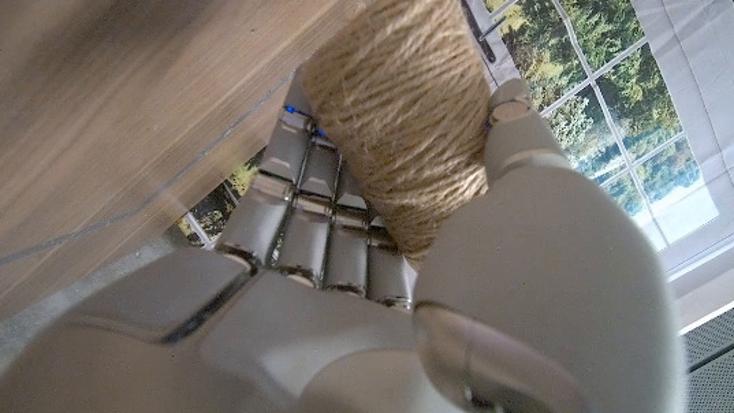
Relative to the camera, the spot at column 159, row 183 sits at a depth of 38.6 cm.
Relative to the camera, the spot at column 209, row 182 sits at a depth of 58.8 cm.
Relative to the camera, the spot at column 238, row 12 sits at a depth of 19.9 cm.
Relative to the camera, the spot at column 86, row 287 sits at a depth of 54.6 cm.
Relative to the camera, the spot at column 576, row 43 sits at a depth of 57.0 cm.
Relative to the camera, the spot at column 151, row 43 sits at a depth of 17.0 cm.
